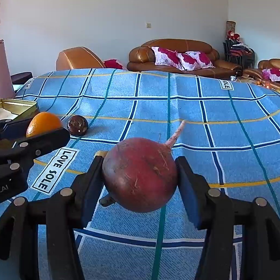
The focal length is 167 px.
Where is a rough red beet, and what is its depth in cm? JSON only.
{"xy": [139, 175], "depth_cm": 8.8}
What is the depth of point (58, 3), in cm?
182.4
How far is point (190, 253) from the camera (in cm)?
11.1
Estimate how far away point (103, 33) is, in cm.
238.1
